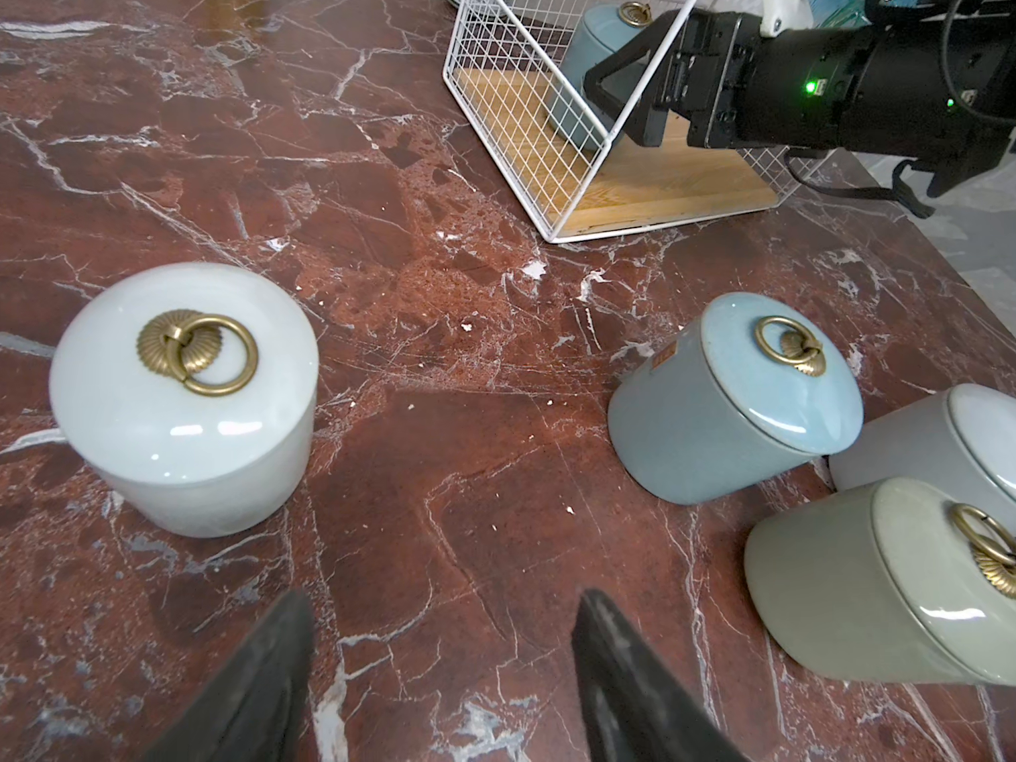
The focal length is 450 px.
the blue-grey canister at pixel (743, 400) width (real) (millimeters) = 77
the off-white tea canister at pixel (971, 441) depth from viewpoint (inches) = 9
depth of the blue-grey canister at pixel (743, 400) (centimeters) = 19
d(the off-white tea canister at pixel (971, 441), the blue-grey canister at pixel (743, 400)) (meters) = 0.15
